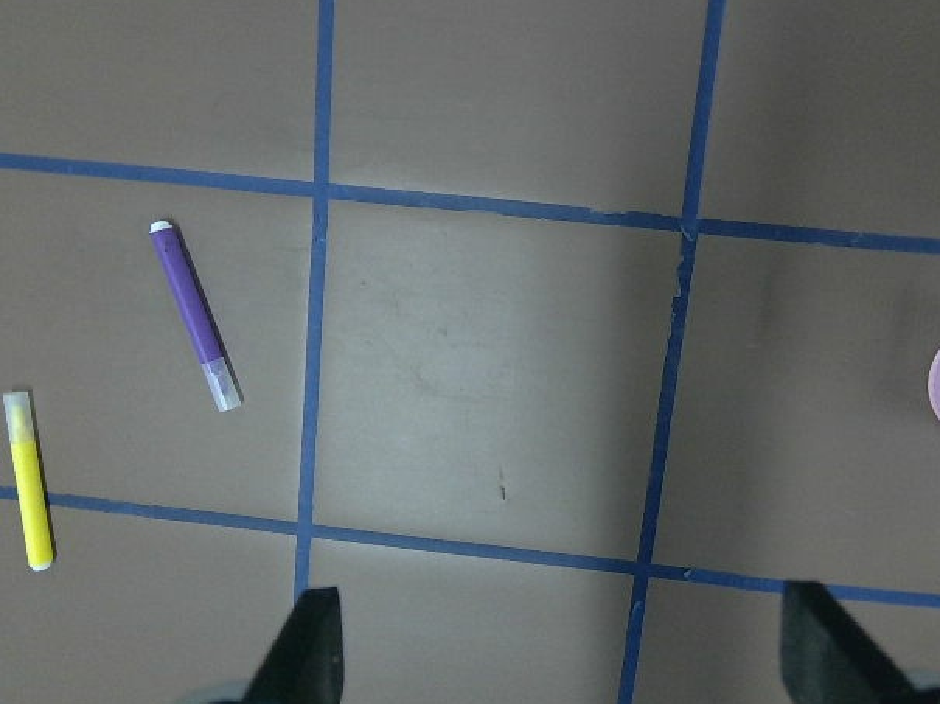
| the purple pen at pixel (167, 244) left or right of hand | left |
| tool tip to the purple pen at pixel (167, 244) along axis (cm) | 32.2 |
